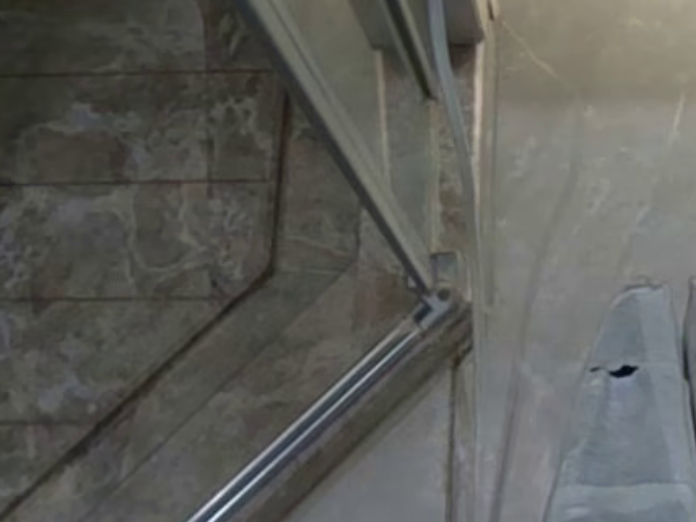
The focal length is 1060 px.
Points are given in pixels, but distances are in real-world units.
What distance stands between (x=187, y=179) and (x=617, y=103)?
287mm

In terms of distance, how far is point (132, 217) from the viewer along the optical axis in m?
0.739

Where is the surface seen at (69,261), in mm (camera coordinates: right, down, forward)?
(-172, 3, 737)

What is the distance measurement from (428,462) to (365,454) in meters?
0.040

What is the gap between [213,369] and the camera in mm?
688

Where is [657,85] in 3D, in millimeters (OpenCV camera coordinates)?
(209, -120, 709)

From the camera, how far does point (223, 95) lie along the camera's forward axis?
76.0 centimetres

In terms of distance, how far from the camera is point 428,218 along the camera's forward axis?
26.72 inches

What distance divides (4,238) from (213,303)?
0.485ft

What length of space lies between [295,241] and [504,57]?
0.194m

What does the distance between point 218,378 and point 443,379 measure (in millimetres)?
137

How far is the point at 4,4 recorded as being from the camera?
32.25 inches

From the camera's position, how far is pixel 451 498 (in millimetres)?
647

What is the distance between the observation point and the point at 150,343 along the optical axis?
703 millimetres

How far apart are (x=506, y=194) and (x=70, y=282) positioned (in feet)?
0.928

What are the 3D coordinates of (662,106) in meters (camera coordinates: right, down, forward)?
(0.211, -0.105, 0.704)

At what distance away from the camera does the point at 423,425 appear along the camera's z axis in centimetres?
66.7

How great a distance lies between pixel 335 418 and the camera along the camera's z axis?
64.3cm
